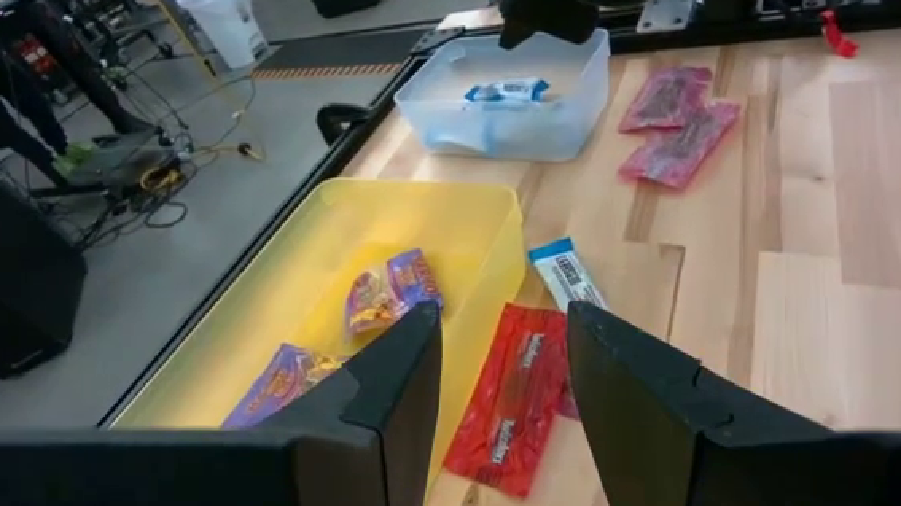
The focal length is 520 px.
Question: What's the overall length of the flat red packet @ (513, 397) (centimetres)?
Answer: 11.1 centimeters.

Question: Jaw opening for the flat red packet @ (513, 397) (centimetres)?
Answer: 5.1 centimeters.

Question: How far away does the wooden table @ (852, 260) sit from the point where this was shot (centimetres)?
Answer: 30.4 centimeters.

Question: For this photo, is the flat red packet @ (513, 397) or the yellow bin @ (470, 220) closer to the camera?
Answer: The flat red packet.

